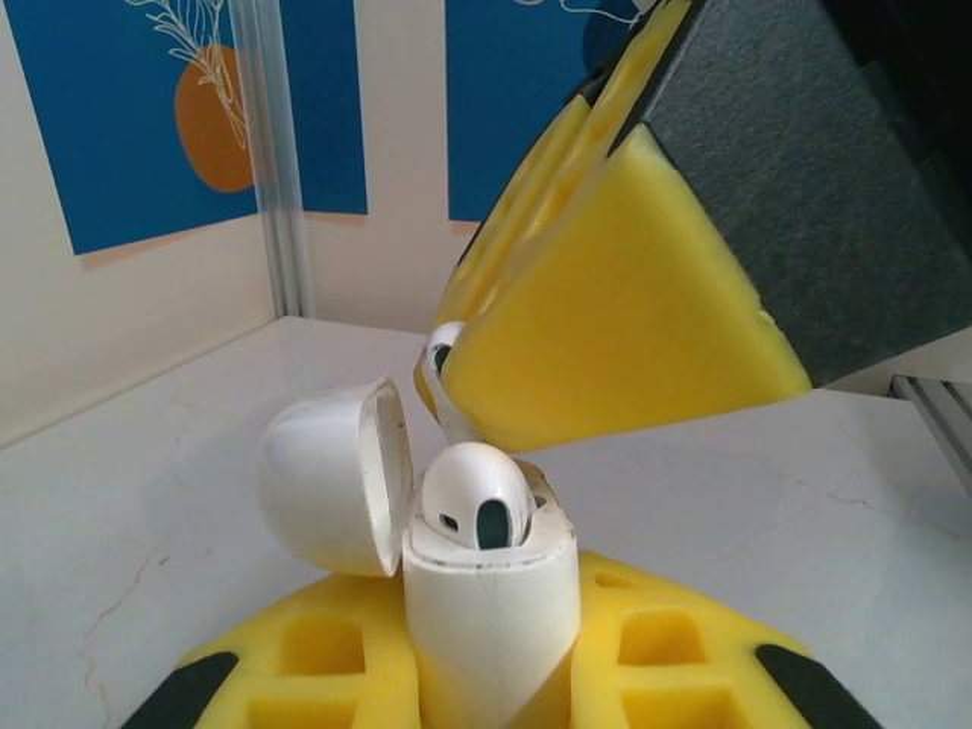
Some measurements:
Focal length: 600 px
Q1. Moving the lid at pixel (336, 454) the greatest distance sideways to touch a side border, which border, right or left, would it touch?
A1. right

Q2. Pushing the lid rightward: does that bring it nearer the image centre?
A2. yes

